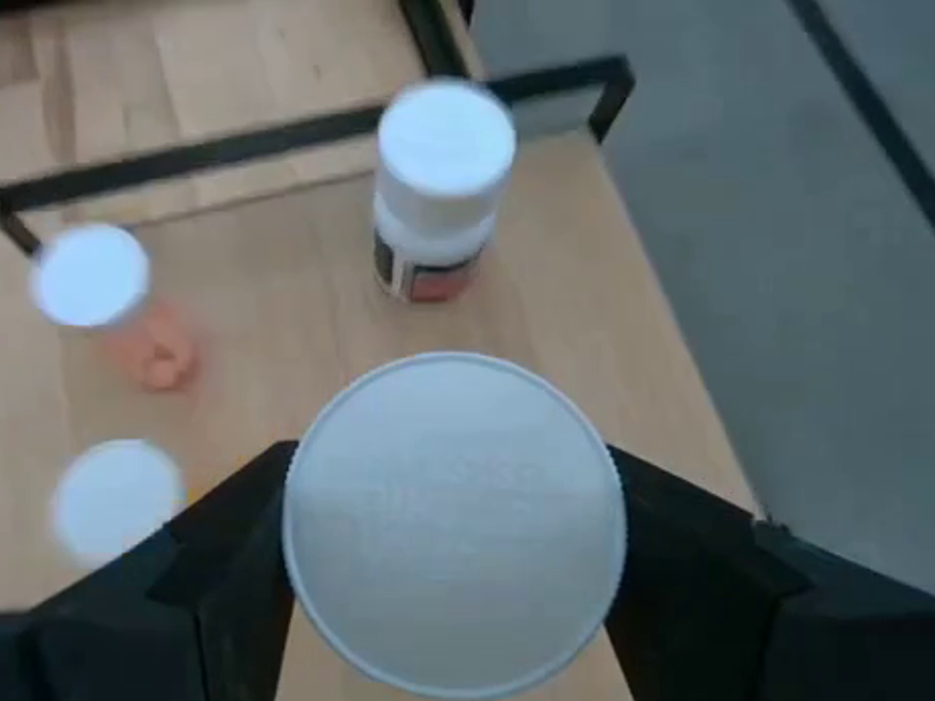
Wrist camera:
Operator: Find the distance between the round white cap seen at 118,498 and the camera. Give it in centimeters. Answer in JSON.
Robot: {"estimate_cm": 13.8}
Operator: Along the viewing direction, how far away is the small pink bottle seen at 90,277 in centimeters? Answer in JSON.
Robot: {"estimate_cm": 15.1}
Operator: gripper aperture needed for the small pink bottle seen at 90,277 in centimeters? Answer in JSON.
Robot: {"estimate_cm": 2.1}
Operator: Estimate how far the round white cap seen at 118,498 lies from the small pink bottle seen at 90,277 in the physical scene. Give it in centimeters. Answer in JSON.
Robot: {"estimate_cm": 5.2}
